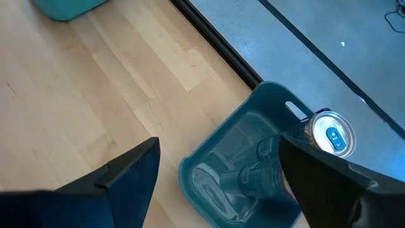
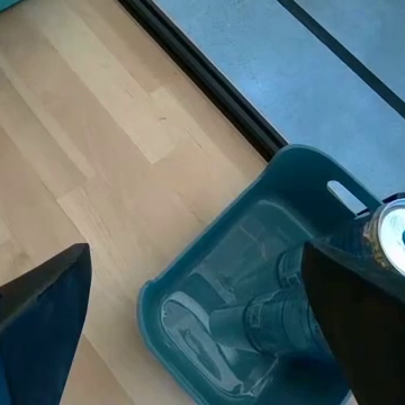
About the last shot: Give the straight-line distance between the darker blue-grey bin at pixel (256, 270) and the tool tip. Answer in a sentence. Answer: I'd put it at 24.0 cm.
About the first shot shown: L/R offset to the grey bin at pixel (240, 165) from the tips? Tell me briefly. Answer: Approximately 4.9 cm to the right.
